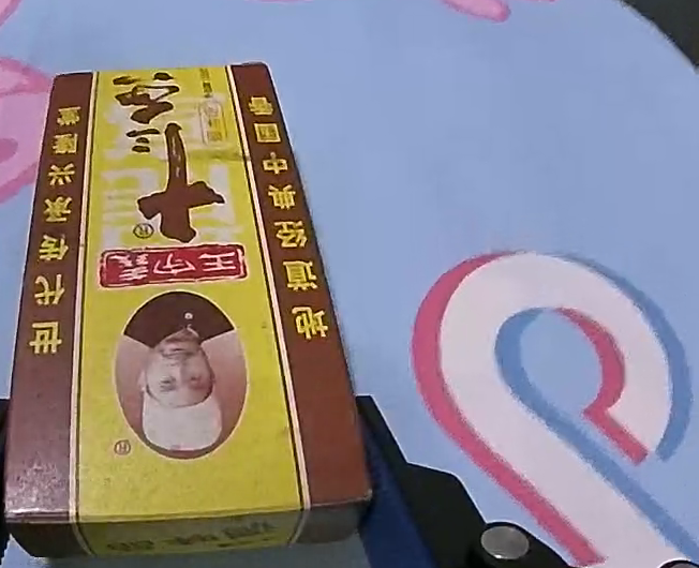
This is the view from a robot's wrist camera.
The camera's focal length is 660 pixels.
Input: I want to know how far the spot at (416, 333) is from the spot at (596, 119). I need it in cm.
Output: 11.4 centimeters
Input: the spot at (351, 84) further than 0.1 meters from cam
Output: yes
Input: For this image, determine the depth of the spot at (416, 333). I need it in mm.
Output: 157 millimeters
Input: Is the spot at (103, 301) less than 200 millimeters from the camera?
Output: yes
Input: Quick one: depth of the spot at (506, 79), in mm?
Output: 227 millimeters
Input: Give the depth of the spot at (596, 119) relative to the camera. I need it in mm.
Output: 215 millimeters
